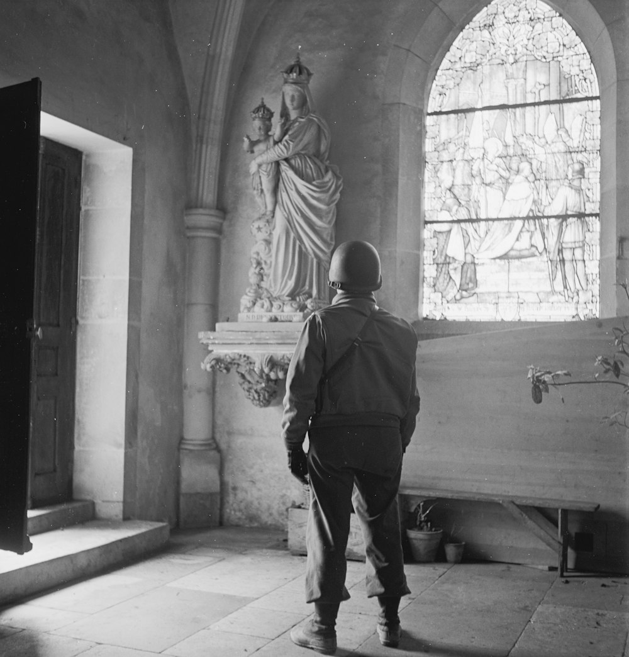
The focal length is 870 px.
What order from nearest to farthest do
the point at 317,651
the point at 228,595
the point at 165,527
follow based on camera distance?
the point at 317,651 → the point at 228,595 → the point at 165,527

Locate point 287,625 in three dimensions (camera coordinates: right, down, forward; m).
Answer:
(-0.12, 1.39, 4.04)

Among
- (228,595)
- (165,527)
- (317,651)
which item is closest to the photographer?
(317,651)

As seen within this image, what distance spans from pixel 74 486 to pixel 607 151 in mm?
4381

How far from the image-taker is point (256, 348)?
19.7 feet

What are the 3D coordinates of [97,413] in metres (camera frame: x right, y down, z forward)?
(-1.52, 0.59, 6.08)

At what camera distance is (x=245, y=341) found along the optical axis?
19.7 ft

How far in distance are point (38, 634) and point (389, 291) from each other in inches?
137

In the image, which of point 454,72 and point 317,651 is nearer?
point 317,651

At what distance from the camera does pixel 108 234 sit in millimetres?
6148

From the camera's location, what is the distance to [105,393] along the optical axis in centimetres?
607

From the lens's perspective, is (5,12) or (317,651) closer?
(317,651)

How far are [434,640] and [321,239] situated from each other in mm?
3083

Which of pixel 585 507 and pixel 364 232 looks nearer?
pixel 585 507

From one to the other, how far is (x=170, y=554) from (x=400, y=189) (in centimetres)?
308

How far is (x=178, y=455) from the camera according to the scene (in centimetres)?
670

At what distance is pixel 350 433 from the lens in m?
3.60

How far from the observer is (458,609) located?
14.2 ft

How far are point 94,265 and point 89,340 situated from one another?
53 centimetres

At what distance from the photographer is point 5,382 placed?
4320 mm

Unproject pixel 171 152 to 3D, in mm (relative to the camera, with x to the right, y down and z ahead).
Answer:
(-1081, -1329, 6547)

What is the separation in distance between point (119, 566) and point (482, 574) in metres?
2.17

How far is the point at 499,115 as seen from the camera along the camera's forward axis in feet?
21.6
